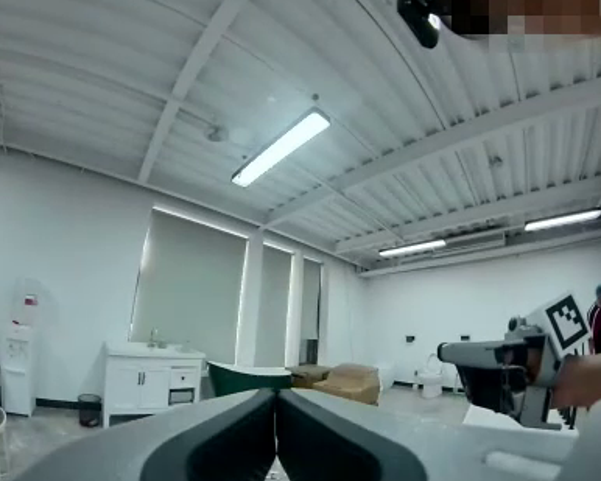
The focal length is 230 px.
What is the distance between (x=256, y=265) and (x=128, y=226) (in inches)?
79.25

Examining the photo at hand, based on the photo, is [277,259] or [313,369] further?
[277,259]

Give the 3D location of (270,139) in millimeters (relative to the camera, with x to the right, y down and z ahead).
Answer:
(-292, -1033, 2327)

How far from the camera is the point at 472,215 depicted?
318.5 centimetres

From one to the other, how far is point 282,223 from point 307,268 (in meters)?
1.228

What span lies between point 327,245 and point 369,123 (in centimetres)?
292.6

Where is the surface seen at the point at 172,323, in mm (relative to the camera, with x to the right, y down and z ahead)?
(-1661, 1045, 2647)

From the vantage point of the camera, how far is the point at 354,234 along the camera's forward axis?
4532mm

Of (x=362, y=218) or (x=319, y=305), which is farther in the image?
(x=319, y=305)

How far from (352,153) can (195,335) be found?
2997mm

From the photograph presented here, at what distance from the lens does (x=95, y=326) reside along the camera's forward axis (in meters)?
1.954

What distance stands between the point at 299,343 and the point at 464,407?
9.940 feet

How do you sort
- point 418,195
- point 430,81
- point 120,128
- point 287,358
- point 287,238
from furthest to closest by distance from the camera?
1. point 287,238
2. point 287,358
3. point 418,195
4. point 120,128
5. point 430,81

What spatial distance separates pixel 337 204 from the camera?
11.679ft

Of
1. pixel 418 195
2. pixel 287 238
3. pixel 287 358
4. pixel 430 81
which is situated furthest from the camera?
pixel 287 238

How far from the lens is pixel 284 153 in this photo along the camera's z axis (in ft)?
6.672

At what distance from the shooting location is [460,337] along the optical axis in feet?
12.583

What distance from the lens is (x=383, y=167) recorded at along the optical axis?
2474 mm

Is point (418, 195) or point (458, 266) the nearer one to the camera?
point (418, 195)

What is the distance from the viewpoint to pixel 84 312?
1909 mm

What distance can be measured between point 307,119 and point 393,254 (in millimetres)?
3292

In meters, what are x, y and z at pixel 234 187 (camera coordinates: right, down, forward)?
(-0.896, -0.744, 3.159)

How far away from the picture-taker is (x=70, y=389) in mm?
1522
